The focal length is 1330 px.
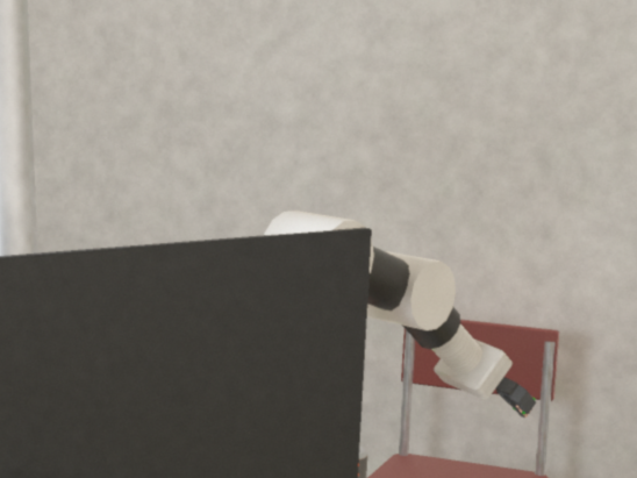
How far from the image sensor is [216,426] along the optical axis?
0.906 meters

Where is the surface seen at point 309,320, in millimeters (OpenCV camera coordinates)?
(-6, 59, 959)

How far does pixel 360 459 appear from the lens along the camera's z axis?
4.997 feet

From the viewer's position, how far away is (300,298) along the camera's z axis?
0.949 meters

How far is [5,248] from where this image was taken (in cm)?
103.4

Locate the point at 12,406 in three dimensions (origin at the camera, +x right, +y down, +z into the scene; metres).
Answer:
(-0.179, 0.098, 0.784)

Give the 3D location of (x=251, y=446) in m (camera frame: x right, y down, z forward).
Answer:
(-0.047, 0.145, 0.932)

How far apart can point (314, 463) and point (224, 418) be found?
0.104 metres

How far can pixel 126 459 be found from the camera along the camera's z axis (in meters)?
0.851

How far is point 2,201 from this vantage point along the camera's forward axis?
103.6 centimetres

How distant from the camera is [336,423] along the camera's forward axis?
3.265 feet

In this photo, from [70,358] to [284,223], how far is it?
46.5cm

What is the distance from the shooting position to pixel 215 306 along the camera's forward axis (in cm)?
89.1

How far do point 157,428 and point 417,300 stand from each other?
0.519m

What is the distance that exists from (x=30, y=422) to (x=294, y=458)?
235 millimetres

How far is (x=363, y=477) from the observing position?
5.025 feet
